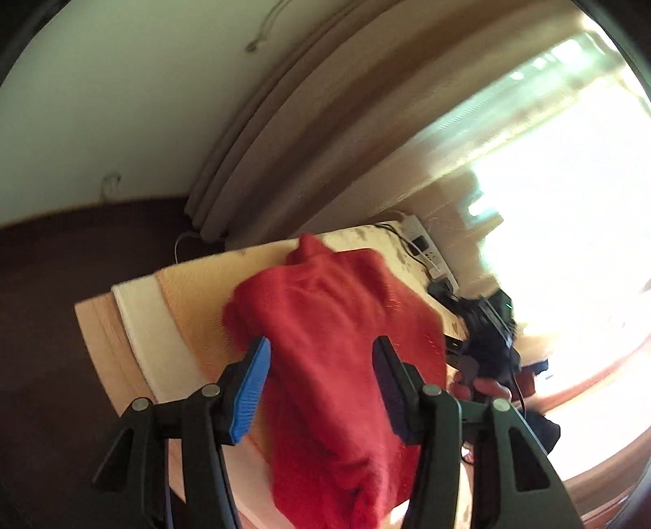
- the spot at (207, 296) camera depth: 18 centimeters
- the spot at (505, 345) depth value: 20 centimeters
- distance camera to the spot at (127, 208): 67 centimeters
